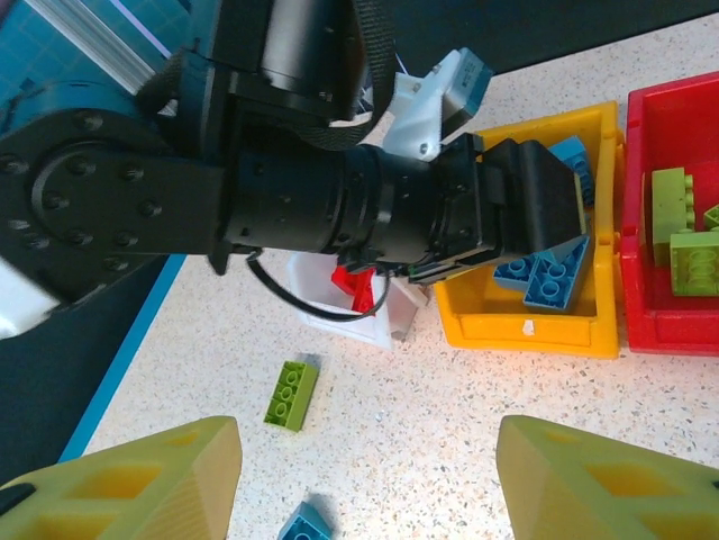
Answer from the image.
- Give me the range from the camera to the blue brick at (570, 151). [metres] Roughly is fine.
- About 0.33 m
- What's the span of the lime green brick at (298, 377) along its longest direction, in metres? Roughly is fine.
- About 0.06 m
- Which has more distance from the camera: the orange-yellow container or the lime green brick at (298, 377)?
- The lime green brick
